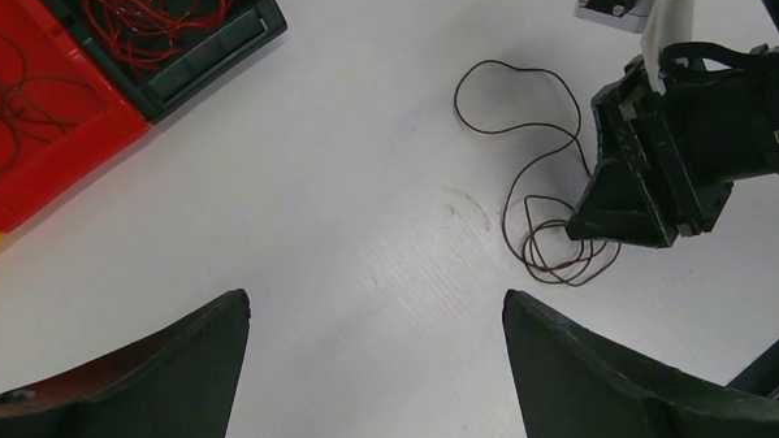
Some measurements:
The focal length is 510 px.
Input: If the red bin seen at (65, 165) were pushed to the right in the image, would it end up nearer the photo's centre?
[A] no [B] yes
Output: B
Input: Which way does the black bin seen at (208, 47) travel if it's shoved inward, toward the photo's middle, left or right?
[A] right [B] left
Output: A
